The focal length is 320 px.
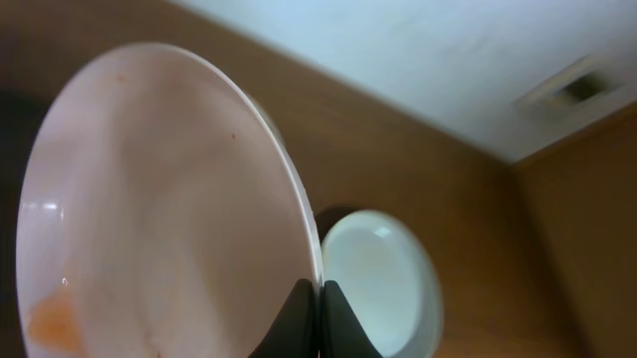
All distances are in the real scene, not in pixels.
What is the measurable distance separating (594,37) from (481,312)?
18.91 inches

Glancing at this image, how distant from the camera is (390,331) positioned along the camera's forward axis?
368 millimetres

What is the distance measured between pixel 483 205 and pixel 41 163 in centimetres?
67.8

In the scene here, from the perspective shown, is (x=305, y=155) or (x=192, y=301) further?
(x=305, y=155)

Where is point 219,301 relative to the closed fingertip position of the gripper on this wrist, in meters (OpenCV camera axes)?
(-0.042, 0.020, 0.048)

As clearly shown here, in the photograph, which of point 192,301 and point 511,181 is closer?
point 192,301

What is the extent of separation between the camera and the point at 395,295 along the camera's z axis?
397 mm

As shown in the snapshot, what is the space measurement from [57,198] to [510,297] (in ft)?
2.059

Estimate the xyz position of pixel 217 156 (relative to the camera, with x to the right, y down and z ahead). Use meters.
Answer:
(-0.038, -0.008, 0.127)

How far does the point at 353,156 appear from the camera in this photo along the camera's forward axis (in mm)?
494

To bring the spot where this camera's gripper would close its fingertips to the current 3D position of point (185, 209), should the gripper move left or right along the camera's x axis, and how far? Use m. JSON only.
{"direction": "left", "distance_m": 0.057}

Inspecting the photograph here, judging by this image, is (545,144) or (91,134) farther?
(545,144)

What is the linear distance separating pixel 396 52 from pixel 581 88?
1.243 feet

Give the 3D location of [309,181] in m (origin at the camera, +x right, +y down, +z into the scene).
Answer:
(-0.009, 0.005, 0.421)

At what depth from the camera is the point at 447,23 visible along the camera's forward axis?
49.3 centimetres

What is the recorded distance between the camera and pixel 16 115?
0.274 m

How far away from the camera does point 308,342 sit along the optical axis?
6.4 centimetres

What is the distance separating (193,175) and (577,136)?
86.2cm

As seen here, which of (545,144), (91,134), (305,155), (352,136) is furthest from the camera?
(545,144)

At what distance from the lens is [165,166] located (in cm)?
13.9

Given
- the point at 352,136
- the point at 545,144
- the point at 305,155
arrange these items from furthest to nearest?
1. the point at 545,144
2. the point at 352,136
3. the point at 305,155

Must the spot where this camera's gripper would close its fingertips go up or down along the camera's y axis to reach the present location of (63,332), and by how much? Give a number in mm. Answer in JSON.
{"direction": "down", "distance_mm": 38}

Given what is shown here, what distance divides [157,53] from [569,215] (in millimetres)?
837

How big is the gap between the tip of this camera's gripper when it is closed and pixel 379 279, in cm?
32.4

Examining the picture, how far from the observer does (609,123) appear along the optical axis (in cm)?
67.2

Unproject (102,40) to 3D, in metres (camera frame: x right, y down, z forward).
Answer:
(-0.236, -0.152, 0.354)

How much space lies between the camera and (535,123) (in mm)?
693
